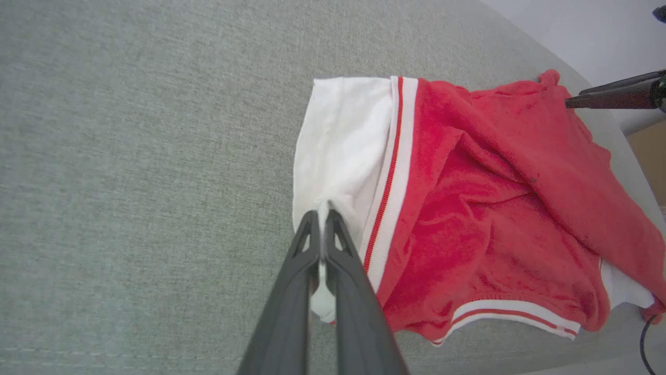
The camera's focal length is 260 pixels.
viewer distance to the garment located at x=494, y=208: 18.1cm
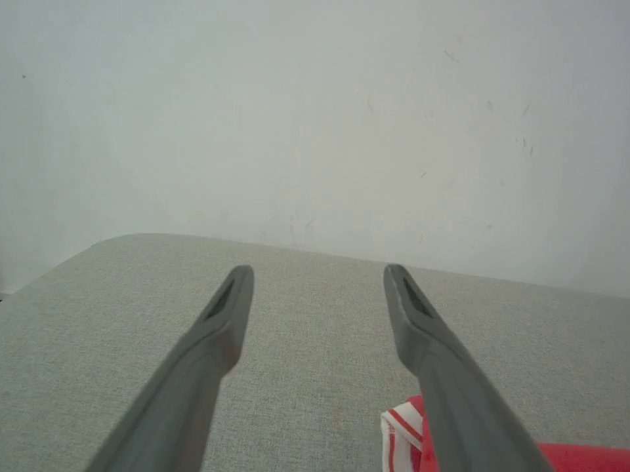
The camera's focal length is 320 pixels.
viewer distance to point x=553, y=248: 63.2cm
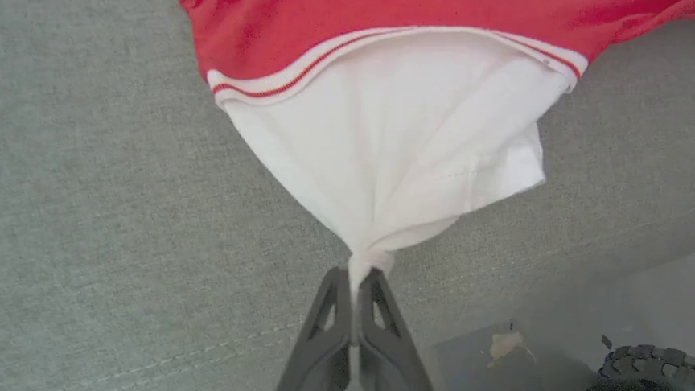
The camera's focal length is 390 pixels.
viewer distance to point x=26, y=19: 18.9cm
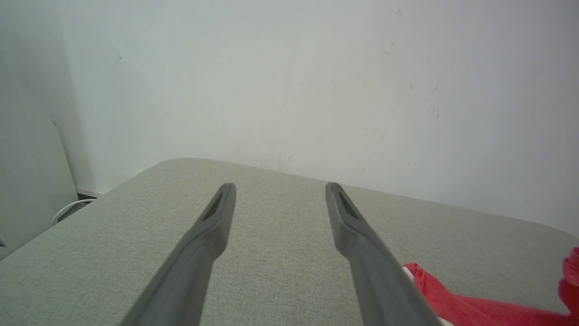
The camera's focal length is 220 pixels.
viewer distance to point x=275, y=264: 28.2cm
